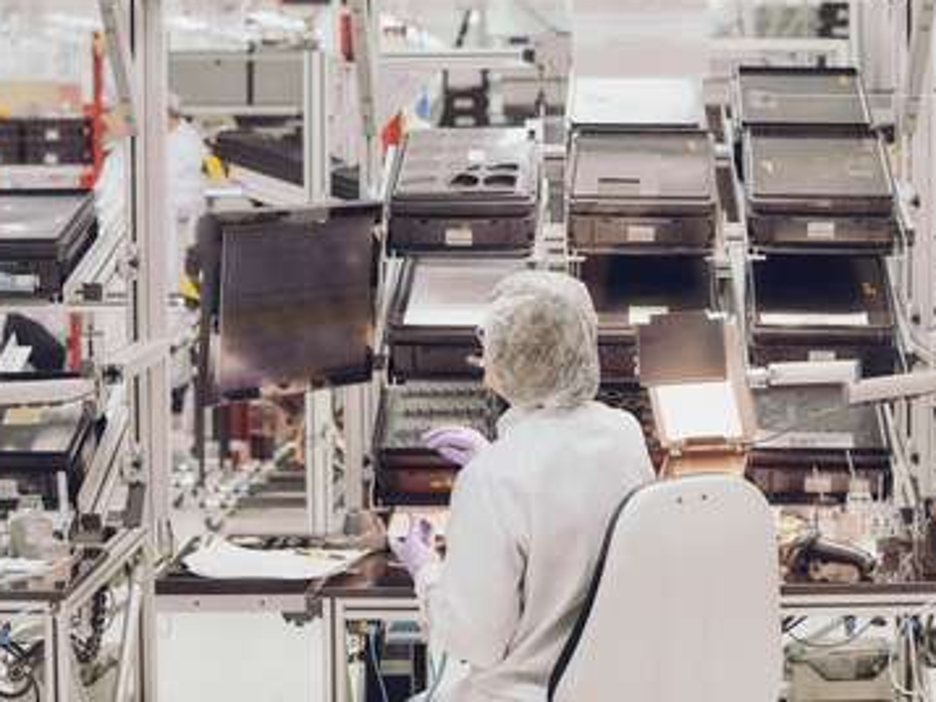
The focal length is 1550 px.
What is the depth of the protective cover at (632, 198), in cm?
359.0
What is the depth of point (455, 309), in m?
3.574
